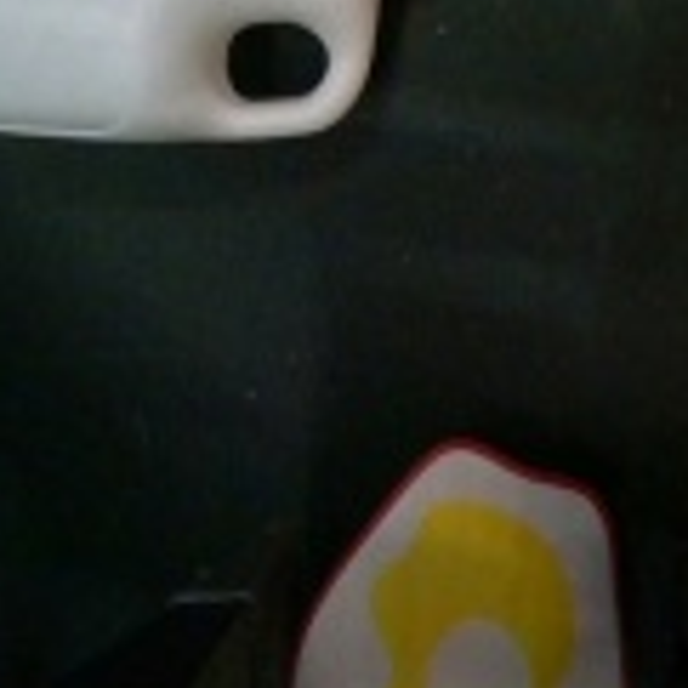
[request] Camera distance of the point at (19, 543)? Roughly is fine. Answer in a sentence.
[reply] The camera sees the point at (19, 543) at a depth of 17 centimeters.
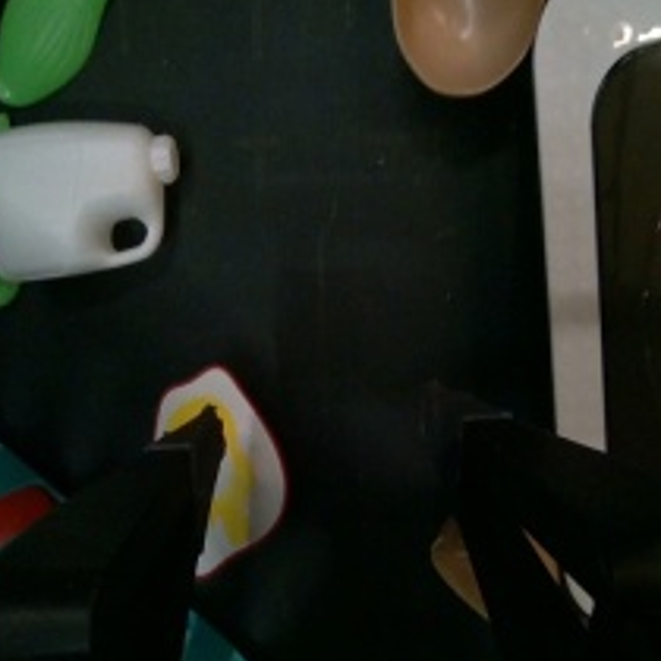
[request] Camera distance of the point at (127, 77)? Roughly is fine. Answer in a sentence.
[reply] The camera sees the point at (127, 77) at a depth of 18 centimeters.
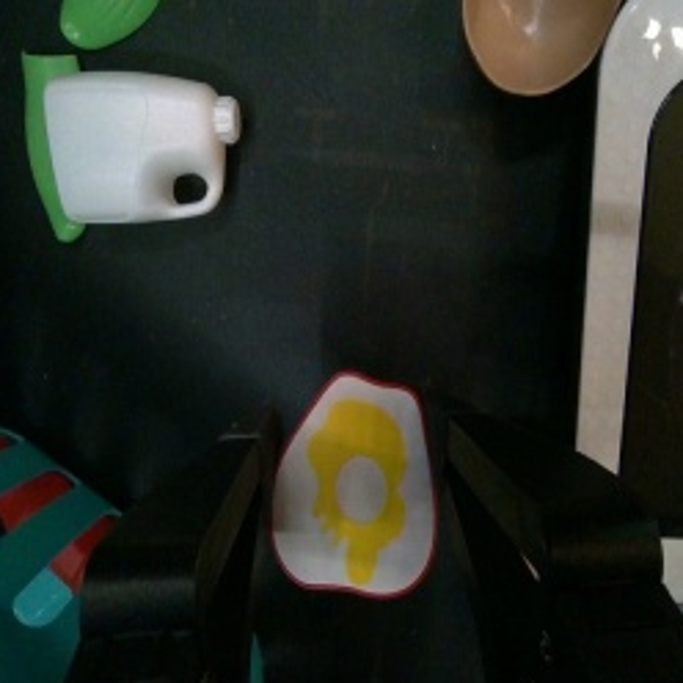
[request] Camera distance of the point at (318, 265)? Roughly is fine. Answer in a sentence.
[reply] The camera sees the point at (318, 265) at a depth of 18 centimeters.
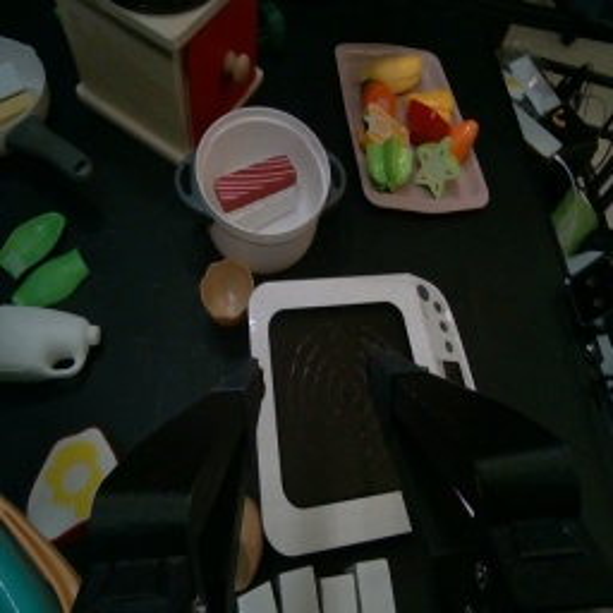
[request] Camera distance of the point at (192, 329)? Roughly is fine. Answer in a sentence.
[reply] The camera sees the point at (192, 329) at a depth of 33 centimeters.
